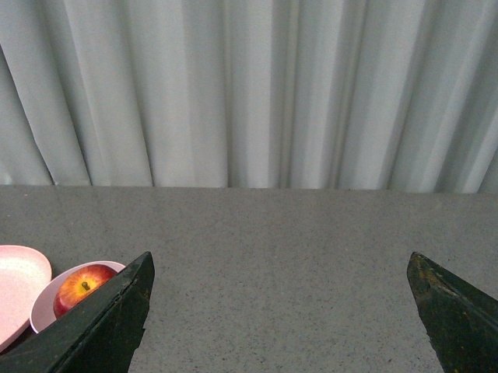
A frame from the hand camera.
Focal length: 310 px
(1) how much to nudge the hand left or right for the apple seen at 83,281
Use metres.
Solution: Should be 0.205 m to the left.
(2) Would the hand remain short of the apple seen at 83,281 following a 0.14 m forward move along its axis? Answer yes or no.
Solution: yes
